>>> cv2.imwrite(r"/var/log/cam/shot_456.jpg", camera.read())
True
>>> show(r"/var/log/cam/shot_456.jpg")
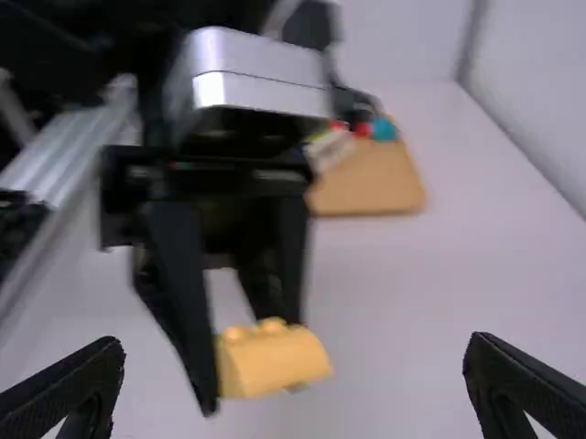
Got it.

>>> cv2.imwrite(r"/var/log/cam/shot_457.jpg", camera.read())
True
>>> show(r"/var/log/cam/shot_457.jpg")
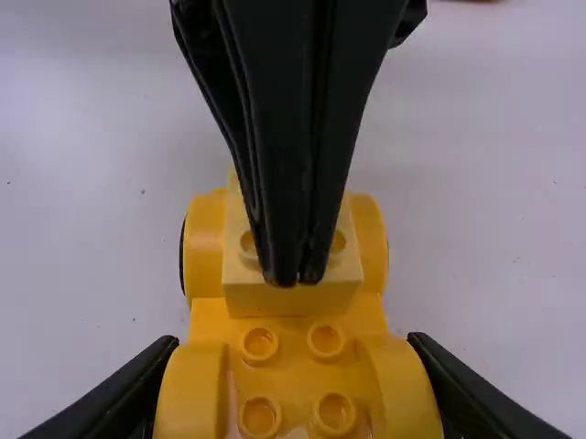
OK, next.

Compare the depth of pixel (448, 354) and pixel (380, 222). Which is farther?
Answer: pixel (380, 222)
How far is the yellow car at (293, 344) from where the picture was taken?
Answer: 8.8 cm
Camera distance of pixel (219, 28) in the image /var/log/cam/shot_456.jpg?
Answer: 10.0 cm
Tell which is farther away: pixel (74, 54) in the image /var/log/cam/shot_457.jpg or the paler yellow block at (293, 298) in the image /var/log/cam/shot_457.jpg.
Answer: pixel (74, 54) in the image /var/log/cam/shot_457.jpg
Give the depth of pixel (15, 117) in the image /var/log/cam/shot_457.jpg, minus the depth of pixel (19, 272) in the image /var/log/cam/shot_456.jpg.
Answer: -22.7 cm
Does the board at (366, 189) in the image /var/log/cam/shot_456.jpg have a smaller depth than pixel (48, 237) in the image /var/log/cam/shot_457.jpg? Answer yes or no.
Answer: no
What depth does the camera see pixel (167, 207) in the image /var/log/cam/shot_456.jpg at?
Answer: 13.4 cm
